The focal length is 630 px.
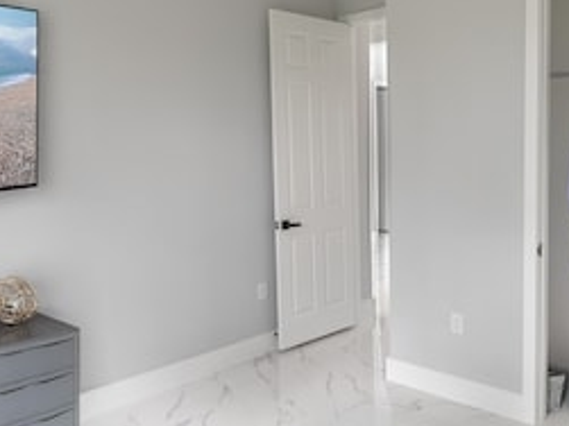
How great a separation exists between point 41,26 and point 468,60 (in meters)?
2.04

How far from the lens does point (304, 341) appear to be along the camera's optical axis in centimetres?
421

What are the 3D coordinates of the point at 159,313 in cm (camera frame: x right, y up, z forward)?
(-68, -55, 355)

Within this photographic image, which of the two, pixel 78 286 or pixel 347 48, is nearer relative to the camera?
pixel 78 286

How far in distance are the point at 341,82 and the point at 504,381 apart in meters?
2.24

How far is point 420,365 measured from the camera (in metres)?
3.43

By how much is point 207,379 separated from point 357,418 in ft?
3.27

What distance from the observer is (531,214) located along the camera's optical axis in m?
2.85

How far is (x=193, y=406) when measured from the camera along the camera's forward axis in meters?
3.34

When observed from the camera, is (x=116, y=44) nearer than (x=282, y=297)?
Yes

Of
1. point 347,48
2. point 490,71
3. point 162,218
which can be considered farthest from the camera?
point 347,48

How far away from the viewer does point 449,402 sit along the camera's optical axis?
3268 mm

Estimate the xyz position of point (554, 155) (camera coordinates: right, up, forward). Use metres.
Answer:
(1.50, 0.32, 3.36)

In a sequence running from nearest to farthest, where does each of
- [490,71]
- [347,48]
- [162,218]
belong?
1. [490,71]
2. [162,218]
3. [347,48]

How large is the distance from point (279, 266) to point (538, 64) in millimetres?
2009

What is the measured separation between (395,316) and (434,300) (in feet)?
0.91

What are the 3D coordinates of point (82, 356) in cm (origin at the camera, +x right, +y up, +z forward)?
(-99, -71, 323)

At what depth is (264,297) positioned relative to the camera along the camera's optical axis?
4.10 meters

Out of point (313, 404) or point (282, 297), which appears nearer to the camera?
point (313, 404)

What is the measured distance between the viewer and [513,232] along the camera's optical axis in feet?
9.65

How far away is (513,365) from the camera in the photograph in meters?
3.02

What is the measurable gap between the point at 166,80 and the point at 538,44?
1.93 metres

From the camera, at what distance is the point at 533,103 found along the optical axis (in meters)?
2.78
